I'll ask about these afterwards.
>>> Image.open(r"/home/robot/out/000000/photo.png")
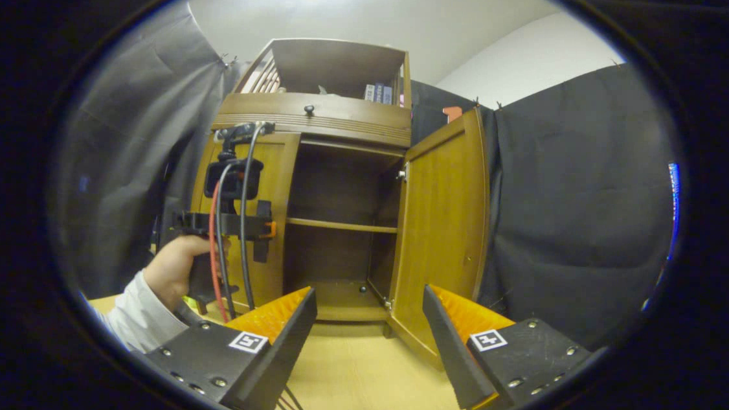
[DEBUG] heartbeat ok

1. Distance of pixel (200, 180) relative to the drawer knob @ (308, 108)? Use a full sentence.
The vector from the drawer knob @ (308, 108) to pixel (200, 180) has a length of 34.5 centimetres.
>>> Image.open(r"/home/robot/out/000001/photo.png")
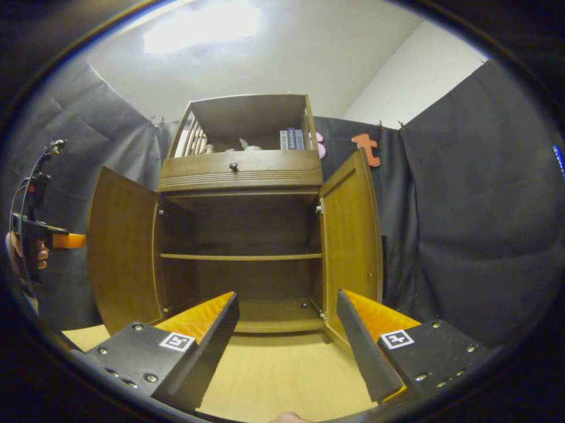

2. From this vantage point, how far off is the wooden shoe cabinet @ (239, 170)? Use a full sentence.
The estimated depth of the wooden shoe cabinet @ (239, 170) from the camera is 57.7 centimetres.
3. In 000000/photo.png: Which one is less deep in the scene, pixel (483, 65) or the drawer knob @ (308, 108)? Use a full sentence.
Out of pixel (483, 65) and the drawer knob @ (308, 108), closest to the camera is the drawer knob @ (308, 108).
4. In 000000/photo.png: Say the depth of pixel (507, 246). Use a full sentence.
From where the picture was taken, pixel (507, 246) is about 102.0 centimetres away.
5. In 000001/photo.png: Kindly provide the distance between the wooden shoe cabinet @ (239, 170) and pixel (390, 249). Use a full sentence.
Measured in 3D, the distance from the wooden shoe cabinet @ (239, 170) to pixel (390, 249) is 106.7 centimetres.
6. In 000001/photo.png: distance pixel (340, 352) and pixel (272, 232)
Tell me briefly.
Straight-line distance, pixel (340, 352) to pixel (272, 232): 65.1 centimetres.
